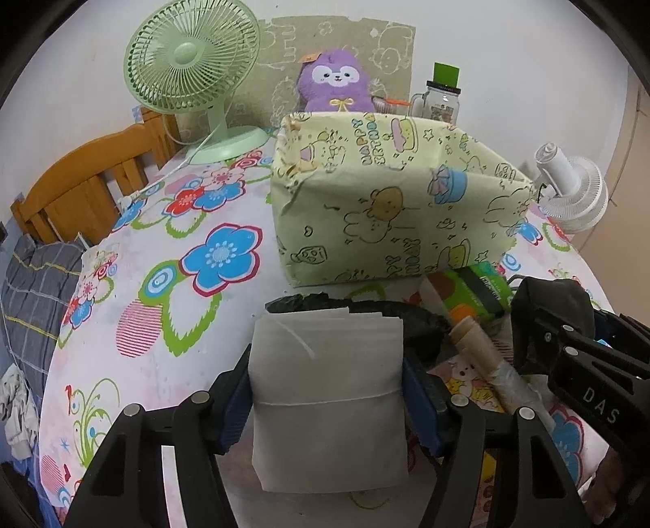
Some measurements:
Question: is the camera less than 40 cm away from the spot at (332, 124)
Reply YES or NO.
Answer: YES

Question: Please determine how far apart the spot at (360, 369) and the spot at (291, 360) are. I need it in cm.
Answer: Just about 2.7 cm.

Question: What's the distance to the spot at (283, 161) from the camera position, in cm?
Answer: The camera is 13.2 cm from the spot at (283, 161).

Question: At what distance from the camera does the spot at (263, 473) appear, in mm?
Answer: I'd say 87 mm.

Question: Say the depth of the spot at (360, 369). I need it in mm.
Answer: I'd estimate 94 mm.

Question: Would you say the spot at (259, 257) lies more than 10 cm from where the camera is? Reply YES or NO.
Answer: YES

